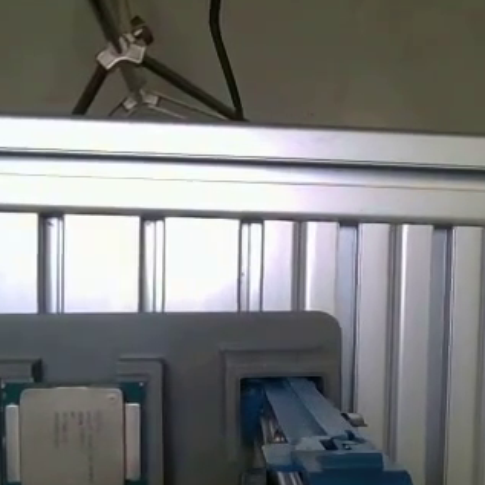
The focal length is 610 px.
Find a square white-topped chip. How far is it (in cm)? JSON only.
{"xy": [71, 426], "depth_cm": 22.1}
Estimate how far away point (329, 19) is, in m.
1.026
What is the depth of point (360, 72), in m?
1.030
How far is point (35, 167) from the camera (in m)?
0.238
